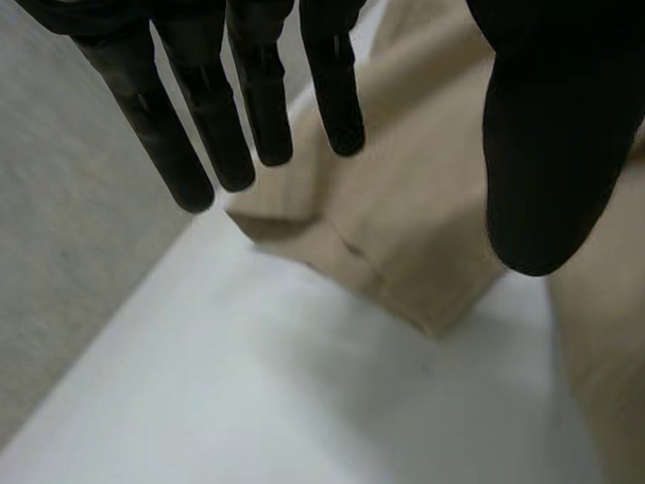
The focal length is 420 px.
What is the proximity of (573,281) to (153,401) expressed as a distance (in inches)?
11.15

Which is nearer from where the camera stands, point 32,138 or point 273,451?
point 273,451

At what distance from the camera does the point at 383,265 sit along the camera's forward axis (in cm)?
23.0

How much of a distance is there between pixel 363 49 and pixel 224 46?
214 millimetres

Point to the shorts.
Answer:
(413,233)

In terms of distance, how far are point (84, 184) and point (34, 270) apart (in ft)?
0.409

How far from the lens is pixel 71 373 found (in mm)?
526

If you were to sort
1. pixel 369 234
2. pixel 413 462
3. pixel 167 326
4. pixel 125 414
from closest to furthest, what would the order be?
pixel 413 462 < pixel 369 234 < pixel 125 414 < pixel 167 326

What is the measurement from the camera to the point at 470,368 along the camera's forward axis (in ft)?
0.505

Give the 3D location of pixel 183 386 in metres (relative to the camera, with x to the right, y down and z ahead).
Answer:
(-0.096, 0.100, 0.287)

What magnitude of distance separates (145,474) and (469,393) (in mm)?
204

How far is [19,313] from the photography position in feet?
1.705

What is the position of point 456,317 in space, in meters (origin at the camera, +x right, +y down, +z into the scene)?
(0.057, 0.032, 0.176)

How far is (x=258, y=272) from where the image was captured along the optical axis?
1.083 feet

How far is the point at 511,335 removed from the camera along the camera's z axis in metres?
0.154

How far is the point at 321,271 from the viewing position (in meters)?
0.268

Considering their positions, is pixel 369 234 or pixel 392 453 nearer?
pixel 392 453

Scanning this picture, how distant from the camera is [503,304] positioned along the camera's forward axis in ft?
0.546
